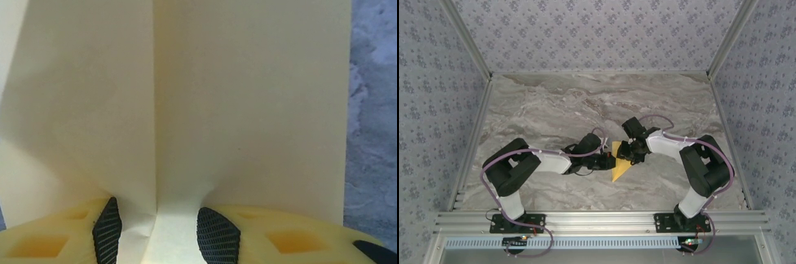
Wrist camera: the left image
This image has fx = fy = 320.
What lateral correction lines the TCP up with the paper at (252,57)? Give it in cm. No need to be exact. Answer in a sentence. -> Centering the tool tip on the paper at (252,57) calls for a sideways translation of 2cm to the right.
